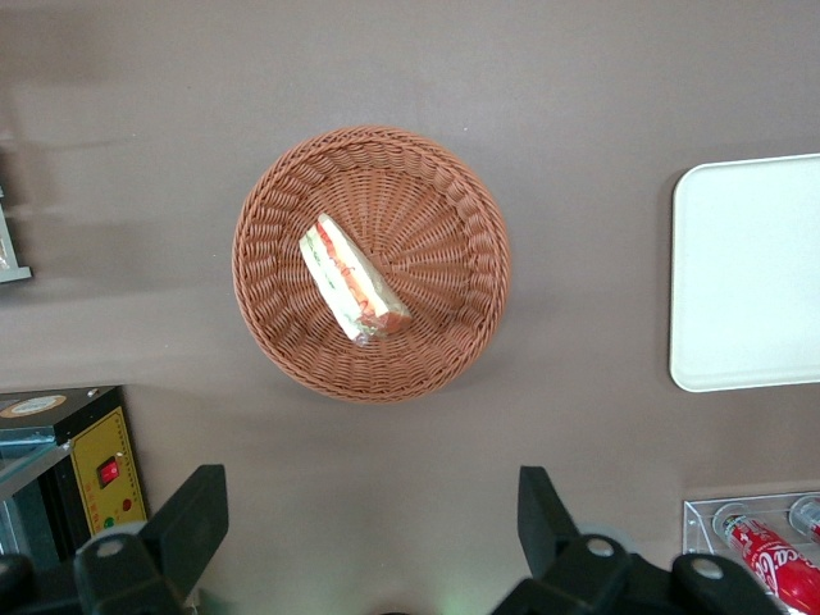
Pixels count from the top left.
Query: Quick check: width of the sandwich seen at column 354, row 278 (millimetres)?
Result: 57 millimetres
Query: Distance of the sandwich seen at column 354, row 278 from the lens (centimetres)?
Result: 48.3 centimetres
